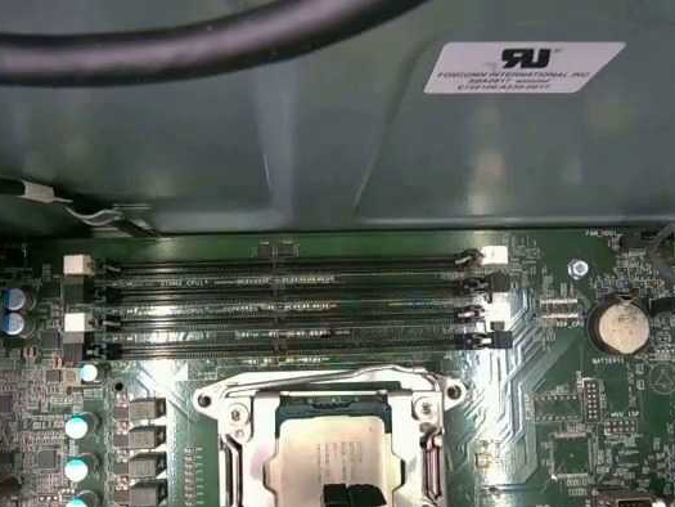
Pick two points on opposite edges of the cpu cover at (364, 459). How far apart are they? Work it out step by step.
Real span ≈ 8.2 cm
Opposite edges: (219, 461), (443, 459)
Span in pixels = √((443 − 219)² + (461 − 459)²) = 224 px
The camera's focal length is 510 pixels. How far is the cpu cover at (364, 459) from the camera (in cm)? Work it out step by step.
Distance = focal length × real span ÷ span in pixels = 510 × 8.2 ÷ 224 = 18.7 cm
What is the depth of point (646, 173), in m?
0.15
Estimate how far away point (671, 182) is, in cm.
15.7
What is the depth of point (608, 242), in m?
0.20
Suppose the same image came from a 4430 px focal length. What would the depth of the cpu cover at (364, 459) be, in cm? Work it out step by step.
Distance = focal length × real span ÷ span in pixels = 4430 × 8.2 ÷ 224 = 162.2 cm
